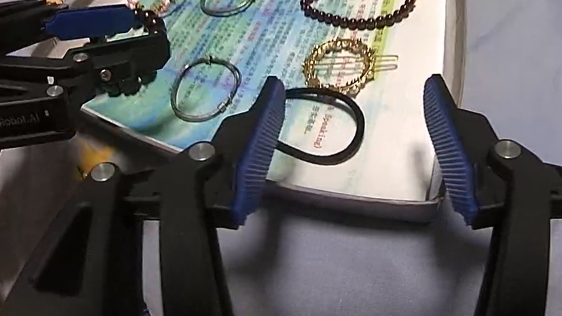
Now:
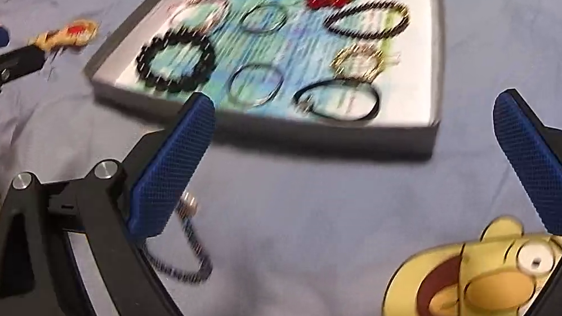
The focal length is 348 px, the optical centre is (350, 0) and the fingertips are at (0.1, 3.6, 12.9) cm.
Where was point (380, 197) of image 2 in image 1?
[354, 284]
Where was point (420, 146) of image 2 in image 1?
[414, 218]
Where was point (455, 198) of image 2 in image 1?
[459, 291]
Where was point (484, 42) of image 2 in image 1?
[518, 36]
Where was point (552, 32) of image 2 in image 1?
out of view
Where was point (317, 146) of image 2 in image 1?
[272, 199]
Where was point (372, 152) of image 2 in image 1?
[347, 216]
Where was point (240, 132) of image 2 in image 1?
[173, 161]
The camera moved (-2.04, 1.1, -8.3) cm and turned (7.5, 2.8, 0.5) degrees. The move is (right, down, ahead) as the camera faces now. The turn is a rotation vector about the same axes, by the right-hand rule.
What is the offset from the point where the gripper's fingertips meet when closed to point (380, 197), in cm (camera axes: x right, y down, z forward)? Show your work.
Match in image 1: (354, 284)
Lens distortion: too large to triangulate
Depth: about 17.1 cm
Right of the camera: about 1.7 cm
Down from the camera: about 11.0 cm
From the fingertips = (right, down, depth) - fingertips = (1.7, 11.0, 17.1) - (0.1, 3.6, 12.9) = (1.6, 7.4, 4.2) cm
Between the fingers? no
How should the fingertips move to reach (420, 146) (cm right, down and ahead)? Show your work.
Match in image 1: (414, 218)
Lens distortion: too large to triangulate
Depth: about 18.2 cm
Right of the camera: about 4.0 cm
Down from the camera: about 8.2 cm
From the fingertips = (right, down, depth) - fingertips = (4.0, 8.2, 18.2) - (0.1, 3.6, 12.9) = (3.9, 4.6, 5.3) cm
Between the fingers? no
